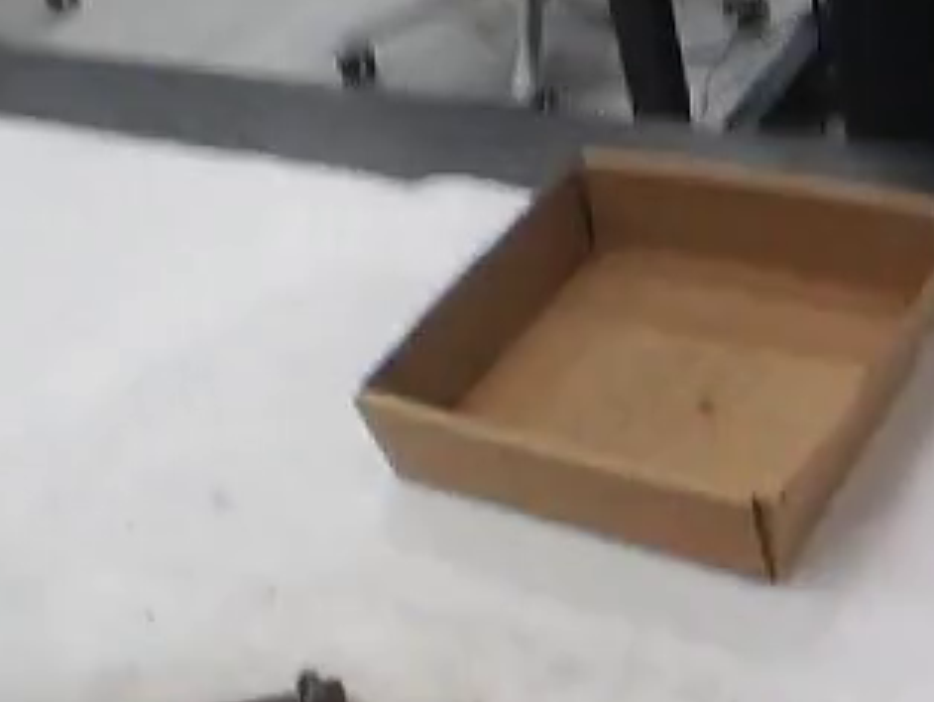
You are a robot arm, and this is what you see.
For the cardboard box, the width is 162 millimetres.
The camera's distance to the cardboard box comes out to 519 millimetres.
